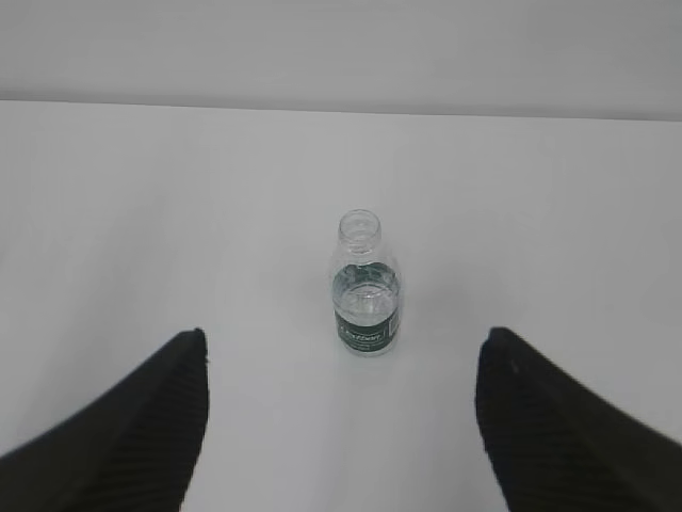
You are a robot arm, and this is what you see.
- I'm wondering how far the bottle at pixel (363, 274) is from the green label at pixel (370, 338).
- 7 centimetres
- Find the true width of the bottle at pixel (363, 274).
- 6 centimetres
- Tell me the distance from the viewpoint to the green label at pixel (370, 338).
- 44 centimetres
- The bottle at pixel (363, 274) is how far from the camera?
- 40 centimetres
